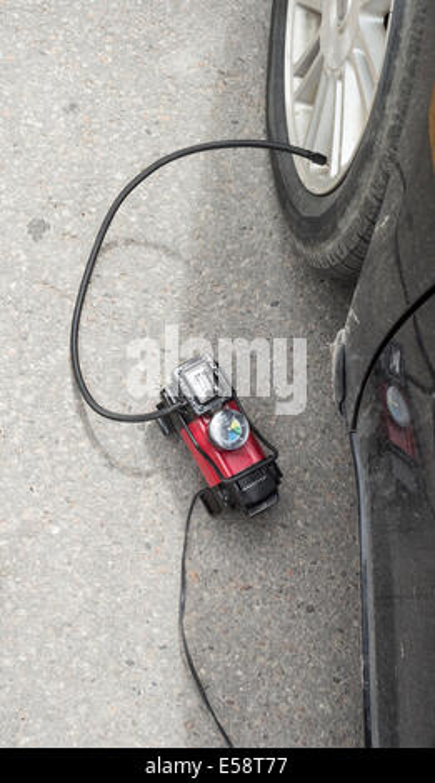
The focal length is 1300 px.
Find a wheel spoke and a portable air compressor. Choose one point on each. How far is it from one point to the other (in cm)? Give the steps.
Wheel spoke: pixel (337, 129), depth ≈ 184.1 cm
Portable air compressor: pixel (220, 438), depth ≈ 178.6 cm
Difference in the image plane ≈ 46.8 cm
Depth difference = 184.1 − 178.6 = 5.5 cm
Distance = √(difference in the image plane² + depth difference²) = √(46.8² + 5.5²) = 47.1 cm
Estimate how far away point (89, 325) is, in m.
1.925
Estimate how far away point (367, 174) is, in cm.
171.5
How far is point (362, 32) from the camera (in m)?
1.762
